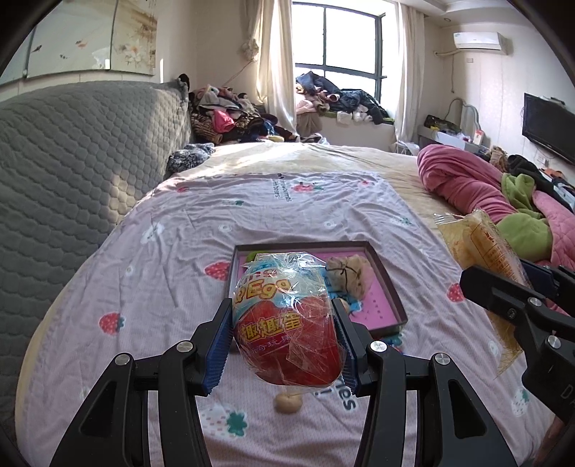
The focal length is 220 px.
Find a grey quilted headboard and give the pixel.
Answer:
[72,162]

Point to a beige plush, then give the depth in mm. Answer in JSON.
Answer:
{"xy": [349, 275], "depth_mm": 389}

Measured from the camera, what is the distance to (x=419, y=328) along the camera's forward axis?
324mm

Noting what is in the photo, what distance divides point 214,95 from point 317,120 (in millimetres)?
1331

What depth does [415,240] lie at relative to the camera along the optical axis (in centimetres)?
53.4

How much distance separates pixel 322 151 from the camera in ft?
4.285

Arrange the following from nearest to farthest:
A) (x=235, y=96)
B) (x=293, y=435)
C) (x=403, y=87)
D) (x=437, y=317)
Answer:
1. (x=293, y=435)
2. (x=437, y=317)
3. (x=235, y=96)
4. (x=403, y=87)

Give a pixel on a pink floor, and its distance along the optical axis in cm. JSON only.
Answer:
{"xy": [381, 302], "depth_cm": 38.2}

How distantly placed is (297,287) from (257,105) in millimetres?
2569

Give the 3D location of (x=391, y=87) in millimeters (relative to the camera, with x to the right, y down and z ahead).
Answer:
(1515, -2252, 2266)

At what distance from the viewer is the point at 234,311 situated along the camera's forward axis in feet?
0.329

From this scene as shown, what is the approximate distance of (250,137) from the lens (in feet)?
5.472

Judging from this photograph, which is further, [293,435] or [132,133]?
[132,133]

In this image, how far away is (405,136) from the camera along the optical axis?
7.756 feet

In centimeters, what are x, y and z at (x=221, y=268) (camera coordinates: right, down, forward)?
(-13.3, 4.8, 45.8)

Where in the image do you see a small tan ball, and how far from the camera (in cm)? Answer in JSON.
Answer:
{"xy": [288, 404], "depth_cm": 22.8}

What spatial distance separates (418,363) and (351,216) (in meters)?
0.576

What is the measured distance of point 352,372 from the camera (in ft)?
0.232

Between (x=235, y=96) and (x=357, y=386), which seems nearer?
(x=357, y=386)

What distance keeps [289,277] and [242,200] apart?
24.50 inches

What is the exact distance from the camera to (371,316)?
360mm

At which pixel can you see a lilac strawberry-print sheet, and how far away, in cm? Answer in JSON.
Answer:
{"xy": [180, 252], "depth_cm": 49.2}
